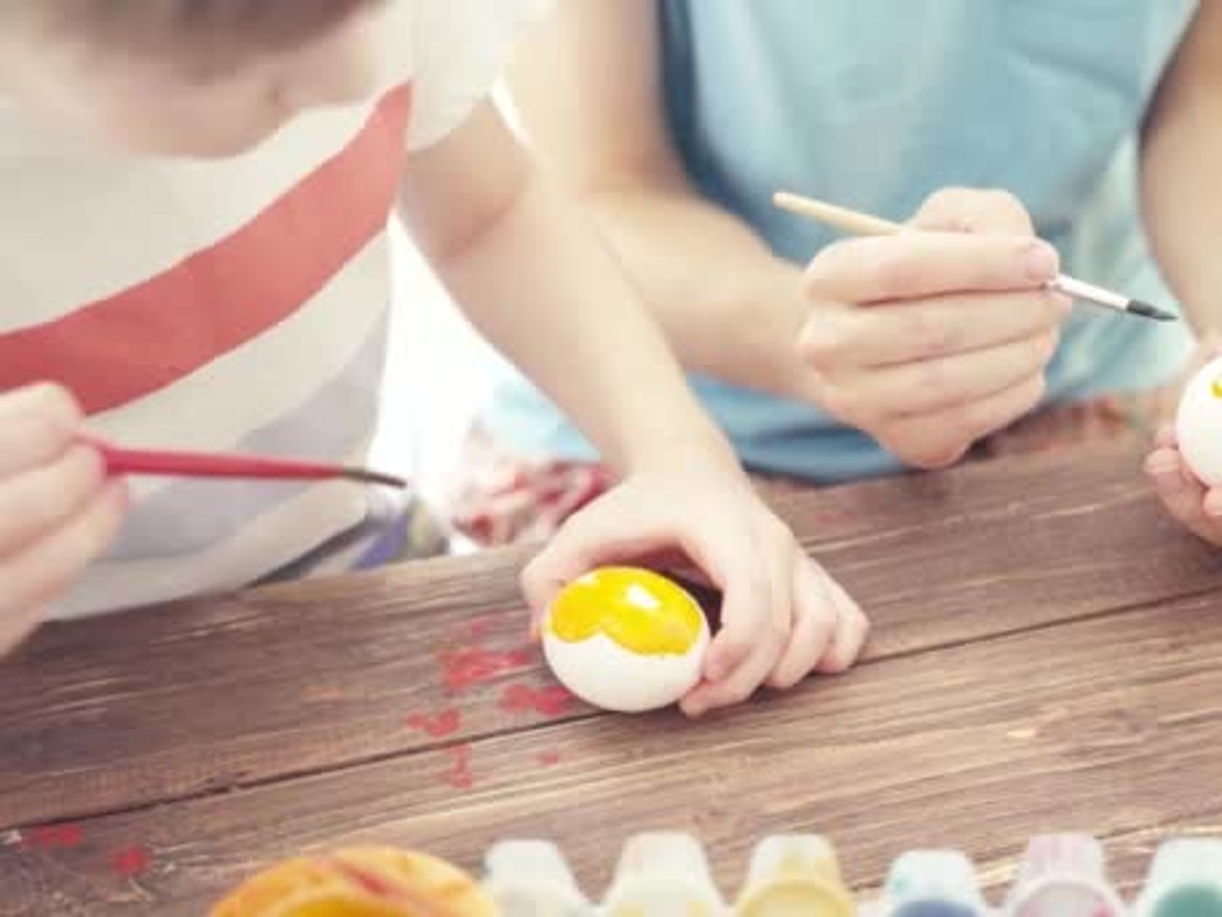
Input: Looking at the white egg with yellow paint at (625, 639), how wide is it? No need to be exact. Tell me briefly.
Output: roughly 45 millimeters
